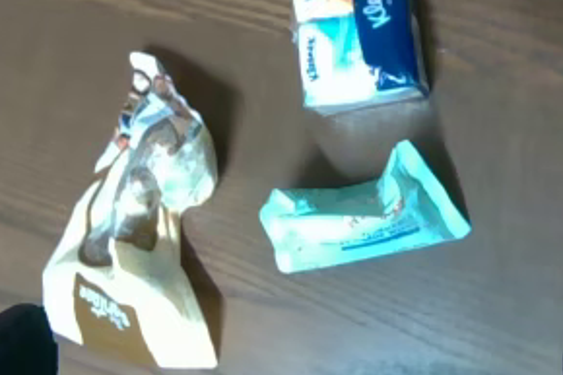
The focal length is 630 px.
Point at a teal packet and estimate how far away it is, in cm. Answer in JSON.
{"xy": [385, 216], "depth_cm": 37.3}
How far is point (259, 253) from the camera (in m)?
0.446
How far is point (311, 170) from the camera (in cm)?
44.3
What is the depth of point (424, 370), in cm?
40.2
